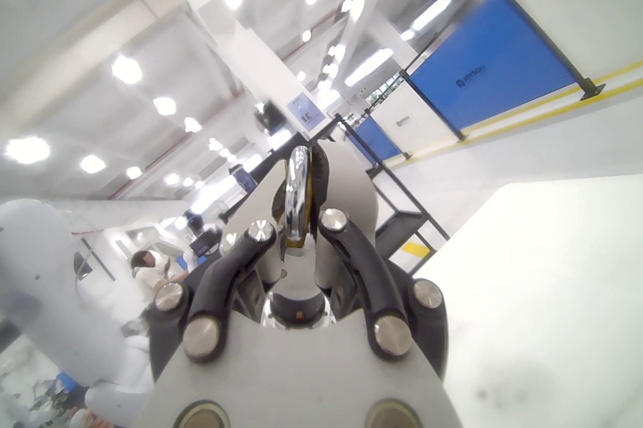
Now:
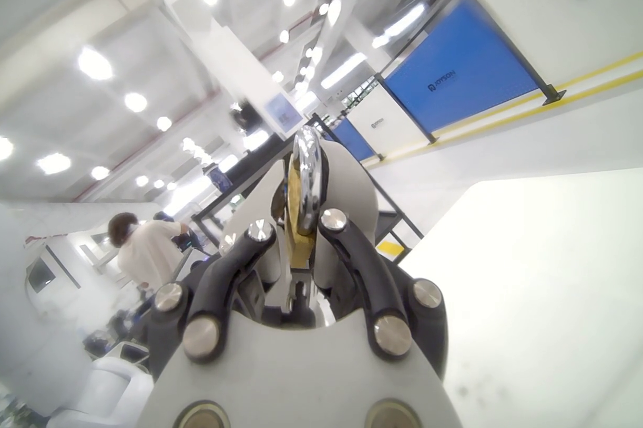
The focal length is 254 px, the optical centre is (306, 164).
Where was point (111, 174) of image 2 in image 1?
[143, 173]
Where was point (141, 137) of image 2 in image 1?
[171, 138]
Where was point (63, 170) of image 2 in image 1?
[100, 170]
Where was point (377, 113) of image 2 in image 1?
[402, 110]
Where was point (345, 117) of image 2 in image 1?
[368, 115]
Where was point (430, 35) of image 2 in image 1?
[458, 28]
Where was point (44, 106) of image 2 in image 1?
[83, 110]
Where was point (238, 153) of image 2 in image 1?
[262, 153]
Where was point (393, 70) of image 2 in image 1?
[419, 65]
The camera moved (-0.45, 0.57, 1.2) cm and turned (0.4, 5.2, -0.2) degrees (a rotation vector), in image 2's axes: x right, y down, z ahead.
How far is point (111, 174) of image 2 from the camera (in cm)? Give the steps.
Match in image 1: (143, 173)
Lens distortion: small
Without the rotation = (143, 173) rotated by (-0.4, -5.2, 0.2) degrees = (108, 175)
Shift in x = 108 − 111 = -3 px, too small to triangulate
Depth by eye ≈ 520.4 cm
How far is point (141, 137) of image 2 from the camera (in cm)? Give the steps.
Match in image 1: (171, 138)
Lens distortion: small
Without the rotation = (171, 138) rotated by (-0.4, -5.2, 0.2) degrees = (140, 138)
Shift in x = 140 − 141 = -1 px, too small to triangulate
Depth by eye ≈ 507.0 cm
